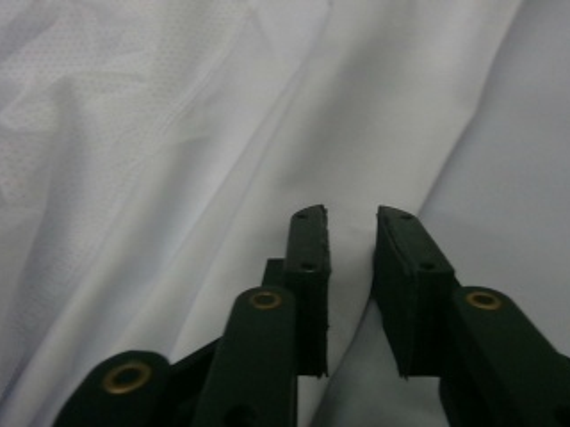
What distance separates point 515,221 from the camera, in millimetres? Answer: roughly 119 millimetres
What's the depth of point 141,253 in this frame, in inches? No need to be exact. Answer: roughly 5 inches
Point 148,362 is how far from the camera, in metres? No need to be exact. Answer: roughly 0.06 metres
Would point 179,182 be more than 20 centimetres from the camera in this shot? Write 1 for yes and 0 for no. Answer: 0
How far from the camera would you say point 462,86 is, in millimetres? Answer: roughly 127 millimetres
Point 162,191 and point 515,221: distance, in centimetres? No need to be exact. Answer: roughly 11 centimetres
